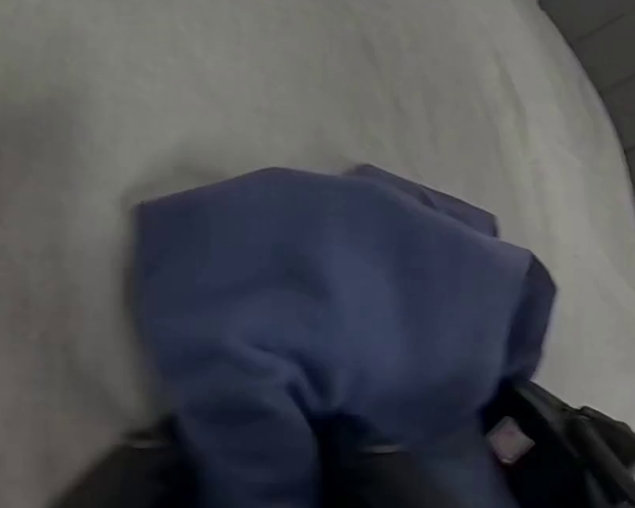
Is point (544, 238) at less than 0.2 meters from the camera?
1. Yes
2. No
2.
What's the depth of point (59, 44) in this frame?
1. 0.161 meters
2. 0.105 meters
2.
Tell me how far into the scene point (248, 29) sits, measured from the camera.
1. 0.081 meters
2. 0.164 meters
2.
How far off is point (83, 244) from whoever took this picture?
1. 0.174 meters
2. 0.099 meters
2.
closest to cam between point (79, 395) and point (592, 155)?
1. point (592, 155)
2. point (79, 395)
2.
Based on this photo, what's the distance between point (79, 395) and point (175, 187)?
1. 0.012 meters
2. 0.063 meters
3. 0.037 meters
4. 0.021 meters
2.
